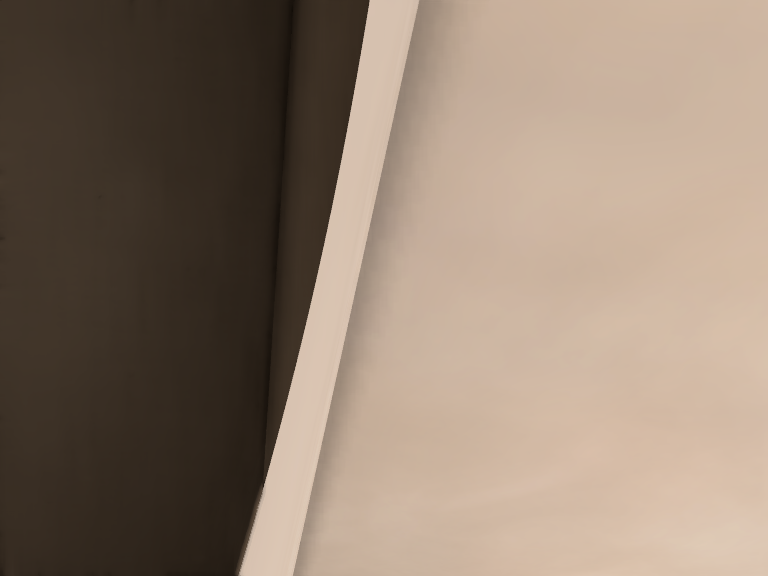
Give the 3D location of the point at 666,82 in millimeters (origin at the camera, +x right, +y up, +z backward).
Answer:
(177, 129, -254)

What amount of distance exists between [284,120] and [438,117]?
0.171 m

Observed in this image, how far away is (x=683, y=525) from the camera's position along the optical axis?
1.914 feet

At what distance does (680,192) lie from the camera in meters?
0.295

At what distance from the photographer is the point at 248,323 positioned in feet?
1.364

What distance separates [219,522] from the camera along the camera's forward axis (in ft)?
1.612

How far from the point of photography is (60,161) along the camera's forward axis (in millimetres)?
130

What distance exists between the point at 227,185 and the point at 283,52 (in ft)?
0.452

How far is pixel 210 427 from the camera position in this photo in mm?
364

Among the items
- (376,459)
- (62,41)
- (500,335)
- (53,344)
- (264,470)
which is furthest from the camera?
(264,470)

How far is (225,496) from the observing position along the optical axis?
0.492m

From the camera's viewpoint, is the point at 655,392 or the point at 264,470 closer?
the point at 655,392

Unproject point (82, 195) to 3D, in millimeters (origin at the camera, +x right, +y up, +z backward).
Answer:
(-107, 33, -143)

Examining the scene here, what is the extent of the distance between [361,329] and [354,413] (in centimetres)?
14.0

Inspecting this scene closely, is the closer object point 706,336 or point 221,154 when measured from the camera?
point 221,154

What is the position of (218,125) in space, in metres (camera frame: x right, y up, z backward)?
(-0.098, 0.097, -0.240)

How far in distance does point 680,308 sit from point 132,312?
16.32 inches

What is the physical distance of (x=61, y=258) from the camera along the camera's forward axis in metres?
0.140

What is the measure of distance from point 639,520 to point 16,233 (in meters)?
0.756

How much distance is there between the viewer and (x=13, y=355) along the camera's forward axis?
0.422 feet

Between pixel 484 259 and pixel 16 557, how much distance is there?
1.047ft

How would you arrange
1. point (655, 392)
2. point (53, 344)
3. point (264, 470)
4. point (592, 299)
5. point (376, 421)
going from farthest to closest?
point (264, 470) > point (376, 421) > point (655, 392) > point (592, 299) > point (53, 344)
